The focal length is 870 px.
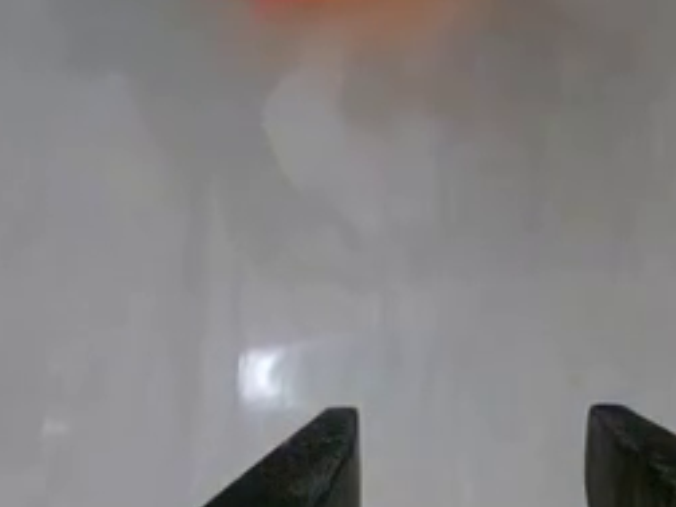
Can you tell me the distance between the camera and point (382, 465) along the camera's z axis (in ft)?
0.877

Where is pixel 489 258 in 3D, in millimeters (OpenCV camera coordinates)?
(55, 2, 312)

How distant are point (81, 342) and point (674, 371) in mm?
202

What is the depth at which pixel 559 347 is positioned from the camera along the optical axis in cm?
28.6

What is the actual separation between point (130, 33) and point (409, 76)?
13.3 cm

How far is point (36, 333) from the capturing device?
0.313 meters

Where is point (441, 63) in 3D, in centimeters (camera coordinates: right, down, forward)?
(4.5, -8.2, 38.0)

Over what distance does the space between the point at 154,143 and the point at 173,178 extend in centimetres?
2.2

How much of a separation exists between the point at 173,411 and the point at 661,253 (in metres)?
0.179

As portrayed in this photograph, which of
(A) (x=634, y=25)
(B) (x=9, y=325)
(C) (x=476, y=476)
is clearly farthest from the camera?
(A) (x=634, y=25)

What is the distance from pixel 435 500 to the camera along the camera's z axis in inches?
10.17

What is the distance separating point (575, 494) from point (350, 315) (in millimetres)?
98

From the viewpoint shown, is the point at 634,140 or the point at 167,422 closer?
the point at 167,422

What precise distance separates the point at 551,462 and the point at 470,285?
71 mm

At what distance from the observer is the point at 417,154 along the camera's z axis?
0.347 m

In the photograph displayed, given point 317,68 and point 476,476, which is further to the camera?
point 317,68

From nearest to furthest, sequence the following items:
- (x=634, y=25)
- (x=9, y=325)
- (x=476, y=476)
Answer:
(x=476, y=476) → (x=9, y=325) → (x=634, y=25)

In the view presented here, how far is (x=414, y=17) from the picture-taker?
0.400 meters

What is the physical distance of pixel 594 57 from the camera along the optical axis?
372 millimetres

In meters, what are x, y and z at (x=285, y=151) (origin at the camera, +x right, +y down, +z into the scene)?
(-0.020, -0.041, 0.356)

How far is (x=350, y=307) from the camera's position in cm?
30.5

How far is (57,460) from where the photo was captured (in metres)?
0.281

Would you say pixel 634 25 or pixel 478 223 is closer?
pixel 478 223
